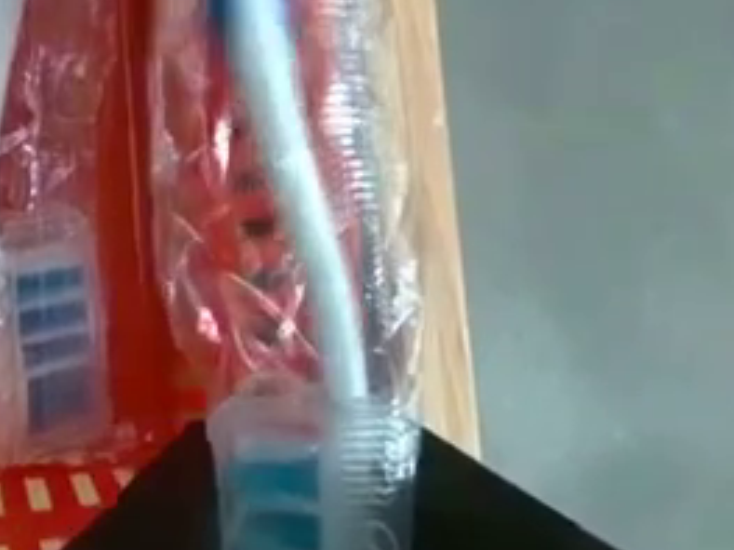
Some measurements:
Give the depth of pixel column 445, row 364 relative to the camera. 0.173 m.
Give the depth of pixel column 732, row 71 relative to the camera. 1.386 m.
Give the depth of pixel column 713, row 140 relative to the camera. 1.364 m.
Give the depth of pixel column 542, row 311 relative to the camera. 1.233 m.
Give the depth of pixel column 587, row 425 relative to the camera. 1.254 m.
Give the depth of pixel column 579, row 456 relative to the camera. 1.246 m.
